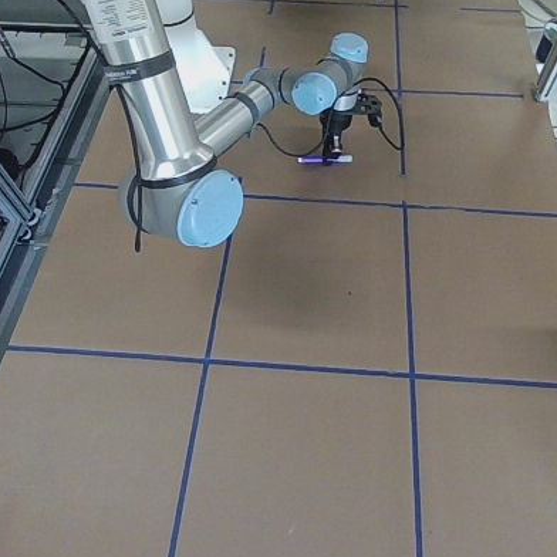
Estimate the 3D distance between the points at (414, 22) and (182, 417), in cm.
131.8
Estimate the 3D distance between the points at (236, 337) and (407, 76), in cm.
89.4
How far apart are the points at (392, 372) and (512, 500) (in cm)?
28.3
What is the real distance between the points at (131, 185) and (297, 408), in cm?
50.6
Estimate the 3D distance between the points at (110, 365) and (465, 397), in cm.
68.1
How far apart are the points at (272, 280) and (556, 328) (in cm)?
58.9
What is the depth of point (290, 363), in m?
1.020
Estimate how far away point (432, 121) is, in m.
1.398
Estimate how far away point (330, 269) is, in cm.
114.2
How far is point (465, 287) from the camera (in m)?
1.116
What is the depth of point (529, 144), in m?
1.351
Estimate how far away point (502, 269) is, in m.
1.145
